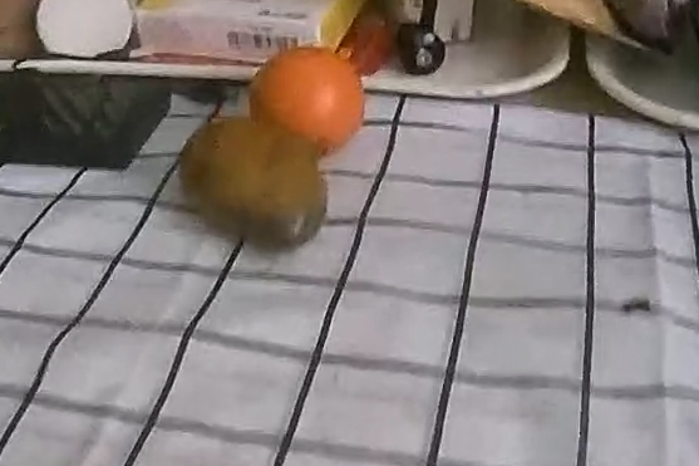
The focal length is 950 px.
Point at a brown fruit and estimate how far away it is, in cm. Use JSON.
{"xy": [250, 178], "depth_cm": 35.9}
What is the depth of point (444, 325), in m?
0.334
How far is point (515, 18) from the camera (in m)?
0.507
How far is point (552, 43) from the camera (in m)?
0.481
